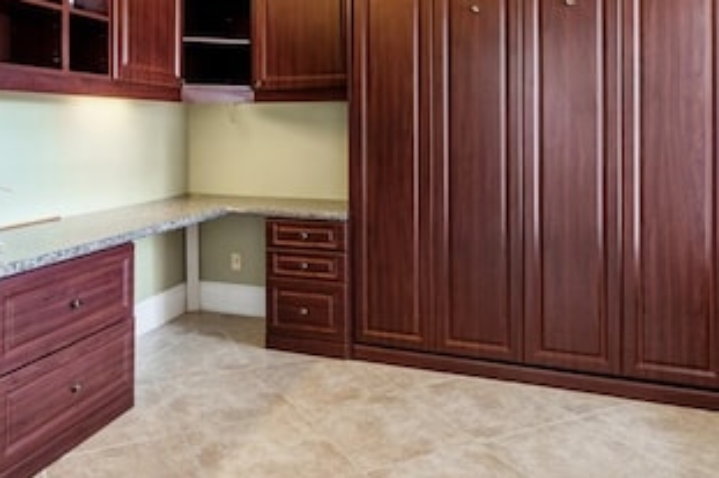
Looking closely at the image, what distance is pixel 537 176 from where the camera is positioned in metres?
3.22

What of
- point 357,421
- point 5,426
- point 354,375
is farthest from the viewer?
point 354,375

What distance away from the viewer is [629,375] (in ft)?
10.8

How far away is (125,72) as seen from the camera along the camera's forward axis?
2.89 meters

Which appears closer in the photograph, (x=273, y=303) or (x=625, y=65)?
(x=625, y=65)

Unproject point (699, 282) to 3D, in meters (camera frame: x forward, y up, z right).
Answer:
(3.15, -0.17, 1.53)

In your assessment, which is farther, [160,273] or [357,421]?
[160,273]

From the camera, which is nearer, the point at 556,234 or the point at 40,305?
the point at 40,305

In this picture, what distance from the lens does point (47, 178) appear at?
299 cm

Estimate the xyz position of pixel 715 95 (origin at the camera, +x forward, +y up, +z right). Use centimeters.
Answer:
(299, 68, 159)

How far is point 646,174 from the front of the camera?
3112 mm

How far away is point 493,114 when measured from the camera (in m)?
3.22

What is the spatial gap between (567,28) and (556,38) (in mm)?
66

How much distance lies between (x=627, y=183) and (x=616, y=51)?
629mm

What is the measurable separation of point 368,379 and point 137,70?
202cm

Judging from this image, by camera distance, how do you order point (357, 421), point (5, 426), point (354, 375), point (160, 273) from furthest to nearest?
point (160, 273) > point (354, 375) > point (357, 421) > point (5, 426)

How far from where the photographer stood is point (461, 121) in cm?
327

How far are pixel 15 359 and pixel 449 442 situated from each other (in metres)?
1.77

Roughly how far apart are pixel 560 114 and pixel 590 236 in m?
0.61

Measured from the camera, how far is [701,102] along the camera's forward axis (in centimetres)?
301

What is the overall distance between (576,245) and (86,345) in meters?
2.34

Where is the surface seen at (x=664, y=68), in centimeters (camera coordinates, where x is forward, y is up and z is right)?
(302, 82, 139)

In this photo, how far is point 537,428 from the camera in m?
2.97
